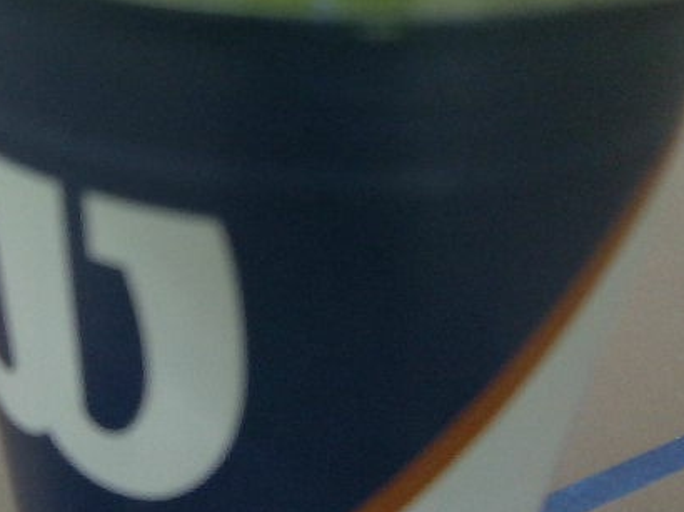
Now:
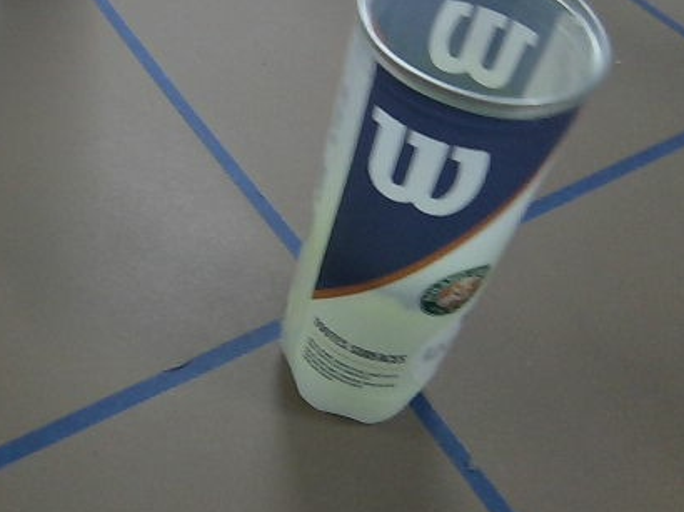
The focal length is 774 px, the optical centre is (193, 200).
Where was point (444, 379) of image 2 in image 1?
out of view
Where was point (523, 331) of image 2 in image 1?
out of view
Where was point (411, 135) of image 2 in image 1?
moved
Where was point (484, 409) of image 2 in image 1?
out of view
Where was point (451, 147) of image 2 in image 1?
moved
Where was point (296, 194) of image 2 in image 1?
hidden
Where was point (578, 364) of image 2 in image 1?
out of view
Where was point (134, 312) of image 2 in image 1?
out of view
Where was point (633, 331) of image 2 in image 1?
out of view
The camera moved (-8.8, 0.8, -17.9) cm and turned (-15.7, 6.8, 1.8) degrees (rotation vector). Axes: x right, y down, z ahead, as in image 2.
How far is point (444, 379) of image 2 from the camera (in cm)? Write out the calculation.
Same point in image 1: out of view, so can't triangulate
Estimated depth ~ 38.9 cm
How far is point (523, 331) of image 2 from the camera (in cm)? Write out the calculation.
Same point in image 1: out of view, so can't triangulate
Estimated depth ~ 41.0 cm
